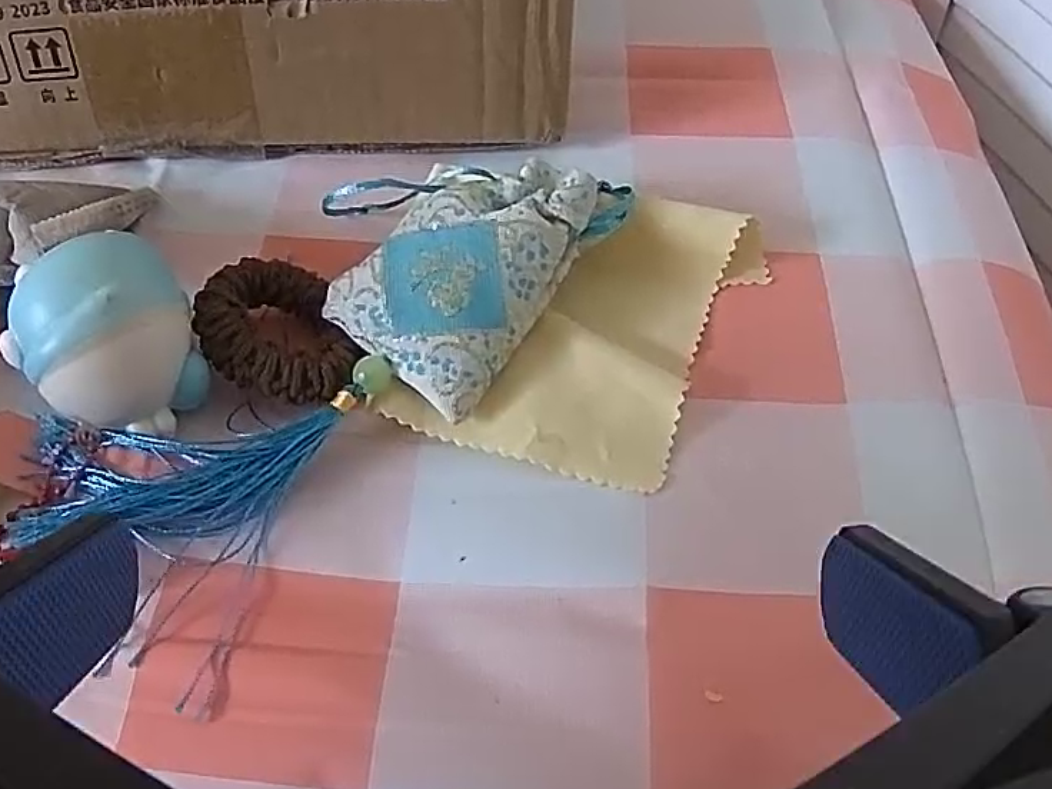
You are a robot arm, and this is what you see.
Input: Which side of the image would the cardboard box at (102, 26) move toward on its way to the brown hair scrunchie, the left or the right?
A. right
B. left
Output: A.
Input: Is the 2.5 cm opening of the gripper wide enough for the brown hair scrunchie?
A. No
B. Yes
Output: A.
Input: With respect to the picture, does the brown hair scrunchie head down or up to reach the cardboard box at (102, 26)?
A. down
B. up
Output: B.
